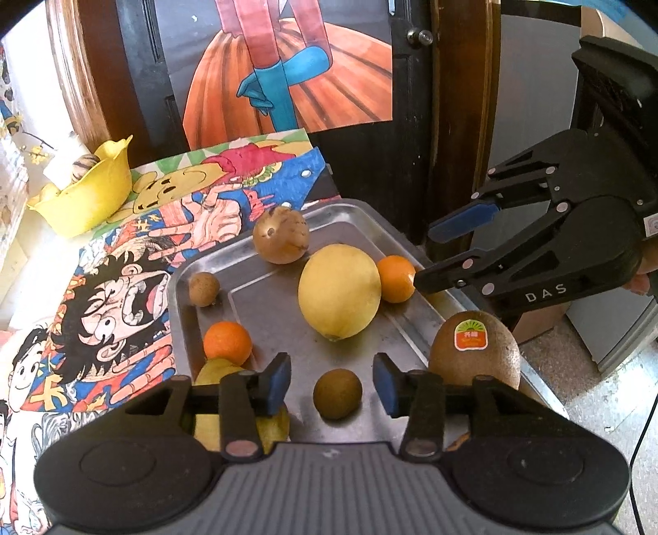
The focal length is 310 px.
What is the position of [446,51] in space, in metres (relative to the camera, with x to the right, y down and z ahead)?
(0.316, -0.642, 0.611)

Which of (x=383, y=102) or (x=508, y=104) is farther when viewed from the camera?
(x=383, y=102)

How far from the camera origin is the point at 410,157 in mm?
925

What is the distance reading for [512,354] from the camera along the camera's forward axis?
0.139 metres

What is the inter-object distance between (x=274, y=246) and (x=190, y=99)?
0.654 m

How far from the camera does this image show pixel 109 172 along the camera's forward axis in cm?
34.2

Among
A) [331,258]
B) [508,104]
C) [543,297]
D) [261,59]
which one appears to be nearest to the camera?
[543,297]

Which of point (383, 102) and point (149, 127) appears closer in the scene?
point (149, 127)

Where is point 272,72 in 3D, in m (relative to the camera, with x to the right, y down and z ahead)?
(-0.151, -0.542, 0.629)

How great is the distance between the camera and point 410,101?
78.3cm

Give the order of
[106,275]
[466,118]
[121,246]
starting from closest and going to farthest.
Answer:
[106,275] < [121,246] < [466,118]

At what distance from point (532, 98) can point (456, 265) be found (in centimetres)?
55.0

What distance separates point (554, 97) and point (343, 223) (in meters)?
0.497

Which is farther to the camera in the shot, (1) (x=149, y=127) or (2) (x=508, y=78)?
(1) (x=149, y=127)

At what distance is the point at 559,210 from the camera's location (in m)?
0.119

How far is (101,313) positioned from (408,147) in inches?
37.03

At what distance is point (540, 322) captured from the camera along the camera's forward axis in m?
0.743

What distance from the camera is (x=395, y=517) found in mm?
39

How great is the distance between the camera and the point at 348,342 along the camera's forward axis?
0.677 feet

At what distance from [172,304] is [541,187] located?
0.285 meters

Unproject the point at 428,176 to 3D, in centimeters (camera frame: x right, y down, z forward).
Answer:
(34.0, -38.2, 98.6)

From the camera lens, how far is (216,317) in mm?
233

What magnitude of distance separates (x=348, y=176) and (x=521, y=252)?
2.799ft
